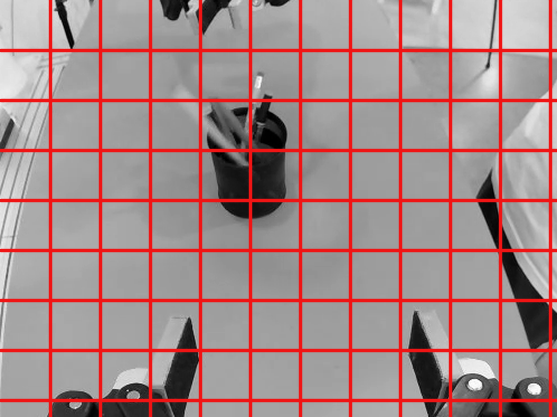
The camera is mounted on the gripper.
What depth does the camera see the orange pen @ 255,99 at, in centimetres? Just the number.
41.9

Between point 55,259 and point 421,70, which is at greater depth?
point 421,70

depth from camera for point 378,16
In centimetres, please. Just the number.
71.4

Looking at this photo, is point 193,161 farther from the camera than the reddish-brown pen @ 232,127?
Yes

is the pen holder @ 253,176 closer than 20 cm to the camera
No

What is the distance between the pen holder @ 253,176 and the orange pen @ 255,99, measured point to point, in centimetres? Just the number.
8.4

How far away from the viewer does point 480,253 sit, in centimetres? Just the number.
44.6

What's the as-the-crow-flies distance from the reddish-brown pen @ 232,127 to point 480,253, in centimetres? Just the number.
32.2

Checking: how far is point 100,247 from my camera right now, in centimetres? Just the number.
45.1

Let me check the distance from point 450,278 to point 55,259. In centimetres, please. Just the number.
46.7

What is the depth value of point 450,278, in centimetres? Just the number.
42.9

